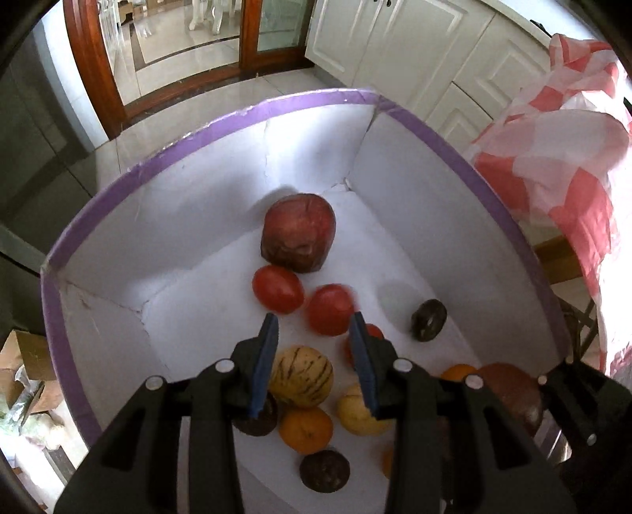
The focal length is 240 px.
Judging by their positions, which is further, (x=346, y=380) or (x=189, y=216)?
(x=346, y=380)

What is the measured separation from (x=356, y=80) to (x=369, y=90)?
99.2 cm

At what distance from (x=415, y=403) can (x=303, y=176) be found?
0.180 meters

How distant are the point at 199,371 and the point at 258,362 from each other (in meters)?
0.117

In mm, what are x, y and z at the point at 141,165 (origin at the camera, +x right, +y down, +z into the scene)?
(-85, -47, 90)

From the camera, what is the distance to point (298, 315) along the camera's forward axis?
0.626ft

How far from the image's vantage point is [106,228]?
9.5 cm

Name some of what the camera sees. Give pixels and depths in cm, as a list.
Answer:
- tomato (330, 310): 16.4 cm
- white box (221, 205): 16.0 cm

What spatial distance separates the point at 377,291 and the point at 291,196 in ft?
0.356

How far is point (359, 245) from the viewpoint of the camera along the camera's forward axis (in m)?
0.219

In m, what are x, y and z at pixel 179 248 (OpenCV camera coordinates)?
(-0.100, -0.009, 0.159)

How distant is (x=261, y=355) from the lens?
0.087m

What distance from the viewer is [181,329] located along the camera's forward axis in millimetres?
170

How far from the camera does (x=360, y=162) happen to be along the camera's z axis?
7.99 inches

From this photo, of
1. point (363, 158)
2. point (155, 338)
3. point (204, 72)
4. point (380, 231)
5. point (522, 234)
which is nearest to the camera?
point (522, 234)

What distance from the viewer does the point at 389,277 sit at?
0.215m

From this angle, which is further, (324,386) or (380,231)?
(380,231)

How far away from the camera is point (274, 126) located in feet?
0.433
